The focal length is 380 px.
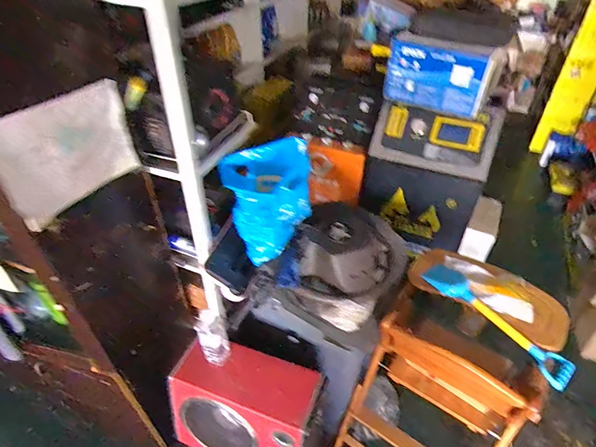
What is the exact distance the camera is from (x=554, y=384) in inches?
40.48

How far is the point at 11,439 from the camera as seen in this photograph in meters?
1.456

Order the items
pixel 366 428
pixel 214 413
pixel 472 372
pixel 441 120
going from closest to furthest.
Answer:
pixel 472 372, pixel 214 413, pixel 366 428, pixel 441 120

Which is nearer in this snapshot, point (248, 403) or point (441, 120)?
point (248, 403)

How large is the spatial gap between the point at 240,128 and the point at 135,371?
3.067ft

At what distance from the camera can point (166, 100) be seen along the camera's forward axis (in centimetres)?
84.0

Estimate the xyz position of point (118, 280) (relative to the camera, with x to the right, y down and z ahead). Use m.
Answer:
(-0.544, 0.173, 1.154)

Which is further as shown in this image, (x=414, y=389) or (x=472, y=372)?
(x=414, y=389)

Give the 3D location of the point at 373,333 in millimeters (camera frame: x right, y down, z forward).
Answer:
(254, 368, 1278)

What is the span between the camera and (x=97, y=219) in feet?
3.160

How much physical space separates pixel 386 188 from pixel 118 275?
131.6 centimetres

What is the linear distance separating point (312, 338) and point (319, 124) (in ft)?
3.892

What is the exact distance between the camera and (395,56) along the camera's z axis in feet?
5.595

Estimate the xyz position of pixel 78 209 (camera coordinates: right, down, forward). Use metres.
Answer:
(-0.508, -0.034, 0.884)

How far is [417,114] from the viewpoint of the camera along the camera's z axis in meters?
1.805

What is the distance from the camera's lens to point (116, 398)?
153.8cm

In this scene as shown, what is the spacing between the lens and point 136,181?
0.967 meters

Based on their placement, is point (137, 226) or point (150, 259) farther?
point (150, 259)

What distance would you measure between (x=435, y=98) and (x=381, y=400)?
1.375 meters

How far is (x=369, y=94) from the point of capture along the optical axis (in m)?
1.984

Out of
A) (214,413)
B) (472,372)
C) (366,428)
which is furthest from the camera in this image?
(366,428)

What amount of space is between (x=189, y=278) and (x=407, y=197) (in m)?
1.169

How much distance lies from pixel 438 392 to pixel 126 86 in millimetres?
1249
